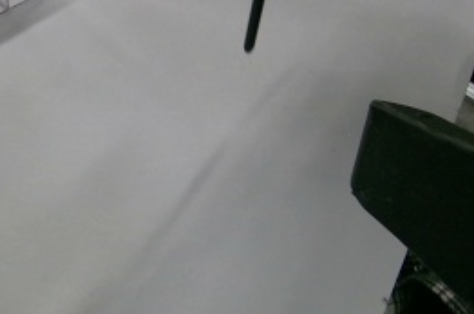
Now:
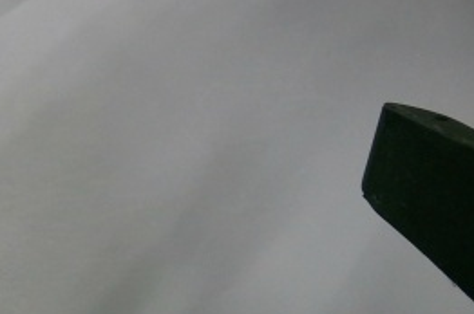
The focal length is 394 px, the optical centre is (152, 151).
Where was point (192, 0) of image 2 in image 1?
[75, 129]
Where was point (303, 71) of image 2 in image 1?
[176, 213]
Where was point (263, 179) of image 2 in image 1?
out of view
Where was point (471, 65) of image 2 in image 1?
[309, 210]
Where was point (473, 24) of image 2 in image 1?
[310, 170]
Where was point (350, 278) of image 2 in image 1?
out of view
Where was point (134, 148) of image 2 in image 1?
[5, 304]
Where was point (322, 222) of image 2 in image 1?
out of view
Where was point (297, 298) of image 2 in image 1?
out of view
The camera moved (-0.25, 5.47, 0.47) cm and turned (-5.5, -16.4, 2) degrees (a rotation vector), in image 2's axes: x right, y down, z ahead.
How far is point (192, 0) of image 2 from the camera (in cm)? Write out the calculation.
In image 1: (75, 129)
Lens distortion: small
Without the rotation = (75, 129) rotated by (5.5, 16.4, -2) degrees = (187, 92)
Parallax in y = 92 − 0 = 92 px
Pixels from centre = 92 − 151 = -59 px
Depth = (focal length × move down − pixels from centre × move ahead) ÷ parallax = (394 × 5.47 − (-59) × 0.47) ÷ 92 = (2155.18 − (-27.73)) ÷ 92 = 2182.91 ÷ 92 = 23.7 cm
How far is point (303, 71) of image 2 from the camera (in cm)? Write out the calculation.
In image 1: (176, 213)
Lens distortion: small
Without the rotation = (176, 213) rotated by (5.5, 16.4, -2) degrees = (295, 174)
Parallax in y = 174 − 71 = 103 px
Pixels from centre = 174 − 151 = 23 px
Depth = (focal length × move down − pixels from centre × move ahead) ÷ parallax = (394 × 5.47 − 23 × 0.47) ÷ 103 = (2155.18 − 10.81) ÷ 103 = 2144.37 ÷ 103 = 20.8 cm
